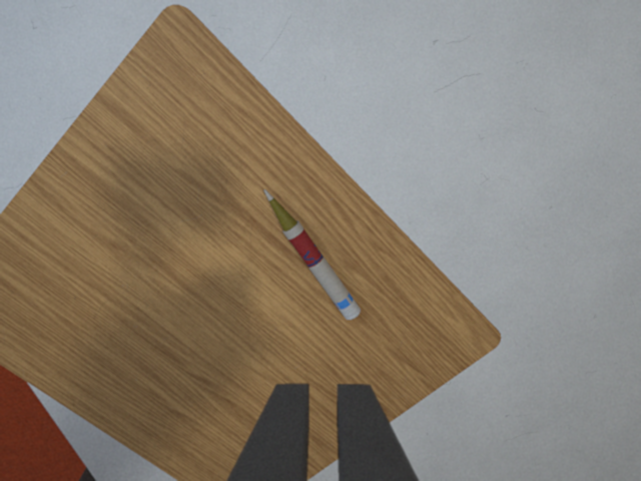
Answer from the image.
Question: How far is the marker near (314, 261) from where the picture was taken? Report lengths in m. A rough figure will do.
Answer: I'd say 0.35 m.

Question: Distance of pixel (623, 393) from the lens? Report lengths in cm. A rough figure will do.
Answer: 42 cm, roughly.

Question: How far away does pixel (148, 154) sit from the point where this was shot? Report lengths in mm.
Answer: It's 331 mm away.

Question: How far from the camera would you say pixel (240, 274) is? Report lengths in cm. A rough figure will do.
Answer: Pixel (240, 274) sits about 37 cm away.

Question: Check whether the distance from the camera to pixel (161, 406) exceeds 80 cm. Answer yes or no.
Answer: No.

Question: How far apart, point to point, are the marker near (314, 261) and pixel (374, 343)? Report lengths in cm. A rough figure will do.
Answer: 10 cm or so.

